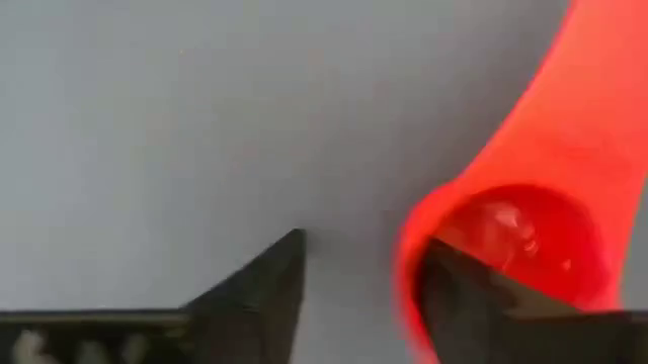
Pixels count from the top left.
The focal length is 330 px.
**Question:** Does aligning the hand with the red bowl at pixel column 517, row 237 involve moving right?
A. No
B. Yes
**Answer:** B. Yes

